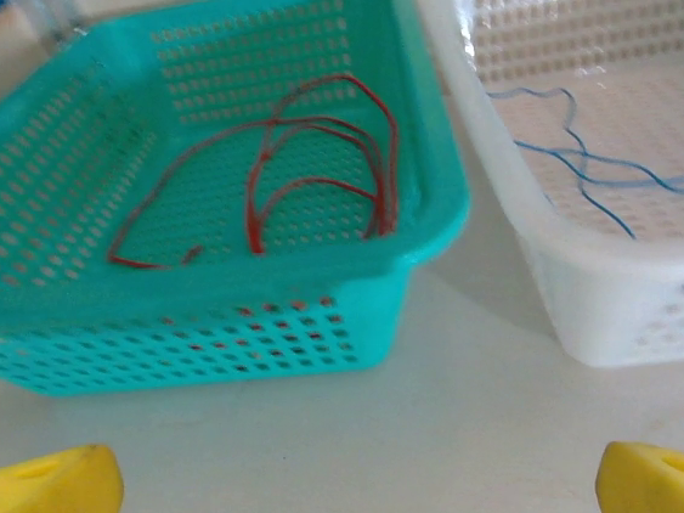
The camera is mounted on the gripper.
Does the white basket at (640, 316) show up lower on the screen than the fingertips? No
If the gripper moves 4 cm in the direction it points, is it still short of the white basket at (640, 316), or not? Yes
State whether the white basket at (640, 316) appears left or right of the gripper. Right
